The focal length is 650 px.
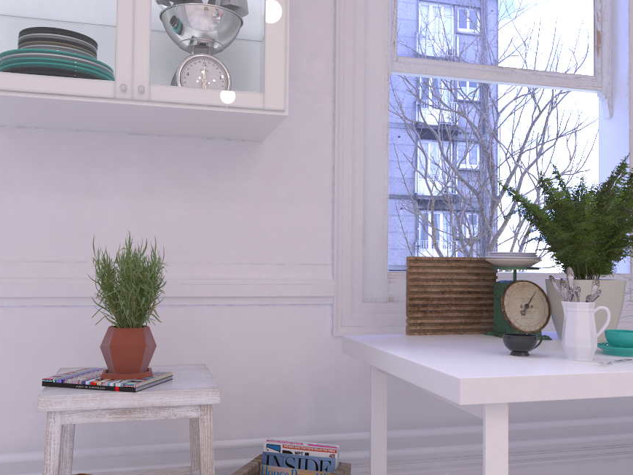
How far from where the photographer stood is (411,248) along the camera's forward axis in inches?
231

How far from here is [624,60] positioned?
8.56ft

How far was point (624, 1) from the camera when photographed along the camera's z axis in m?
2.62

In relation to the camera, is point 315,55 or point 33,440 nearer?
point 33,440

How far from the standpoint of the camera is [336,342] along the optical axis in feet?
7.18

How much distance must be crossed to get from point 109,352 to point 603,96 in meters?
2.21

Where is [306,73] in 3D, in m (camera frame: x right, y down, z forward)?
(-0.03, -0.56, 2.20)

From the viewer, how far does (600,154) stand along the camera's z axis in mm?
2733

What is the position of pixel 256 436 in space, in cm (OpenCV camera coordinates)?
(-20, 65, 211)

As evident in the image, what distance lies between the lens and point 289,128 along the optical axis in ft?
7.13

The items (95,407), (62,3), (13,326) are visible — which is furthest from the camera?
(13,326)

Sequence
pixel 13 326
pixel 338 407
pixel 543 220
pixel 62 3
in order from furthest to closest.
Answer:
pixel 338 407
pixel 13 326
pixel 543 220
pixel 62 3

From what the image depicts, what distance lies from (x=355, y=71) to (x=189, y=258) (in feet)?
2.83

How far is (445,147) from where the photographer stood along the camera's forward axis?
601 cm

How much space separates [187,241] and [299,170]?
44 cm

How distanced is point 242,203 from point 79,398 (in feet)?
2.91

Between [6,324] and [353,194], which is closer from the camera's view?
[6,324]

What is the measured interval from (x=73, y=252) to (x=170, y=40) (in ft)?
2.39

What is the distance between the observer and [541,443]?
2302 millimetres

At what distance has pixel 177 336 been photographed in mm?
2052

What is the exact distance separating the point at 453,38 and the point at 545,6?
44 cm

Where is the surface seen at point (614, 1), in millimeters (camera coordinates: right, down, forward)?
(1230, -973, 2674)

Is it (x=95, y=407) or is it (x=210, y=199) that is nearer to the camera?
(x=95, y=407)
